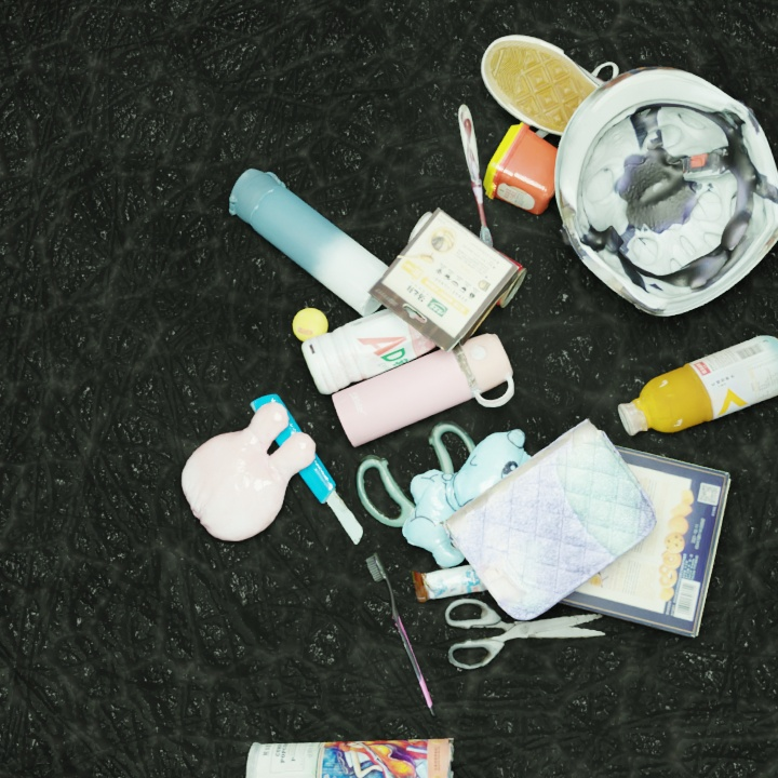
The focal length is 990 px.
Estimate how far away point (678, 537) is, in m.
1.06
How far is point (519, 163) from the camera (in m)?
1.10
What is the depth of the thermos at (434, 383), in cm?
111.2
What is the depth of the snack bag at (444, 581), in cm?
109.2
